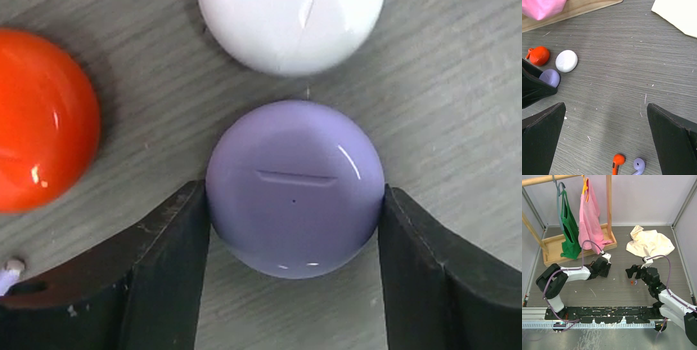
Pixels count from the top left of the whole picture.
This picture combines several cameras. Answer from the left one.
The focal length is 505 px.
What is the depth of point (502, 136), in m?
0.151
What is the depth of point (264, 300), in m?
0.157
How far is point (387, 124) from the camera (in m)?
0.150
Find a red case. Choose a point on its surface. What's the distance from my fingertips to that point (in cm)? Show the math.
Where the fingertips would meet: at (289, 195), depth ≈ 14.9 cm
Red case: at (3, 120), depth ≈ 12.7 cm
Ahead = object depth − fingertip depth = 12.7 − 14.9 = -2.2 cm
Right of the fingertips ≈ -7.2 cm
Down from the fingertips ≈ -2.1 cm
Total distance = √(ahead² + right² + down²) = √((-2.2)² + (-7.2)² + (-2.1)²) = 7.8 cm
